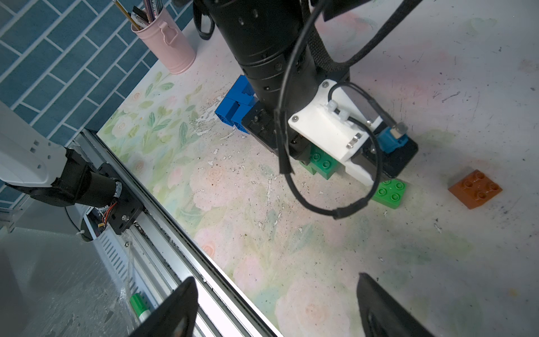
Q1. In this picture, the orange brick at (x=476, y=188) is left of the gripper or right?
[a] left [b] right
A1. b

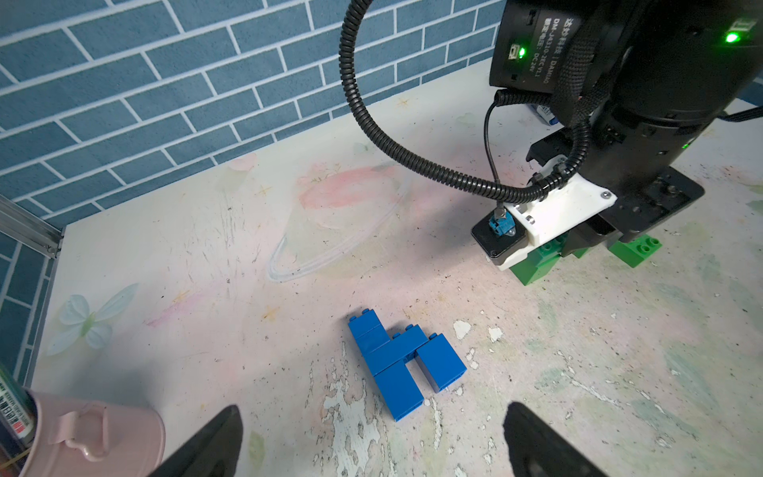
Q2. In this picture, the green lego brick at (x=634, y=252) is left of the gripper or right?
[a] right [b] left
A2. a

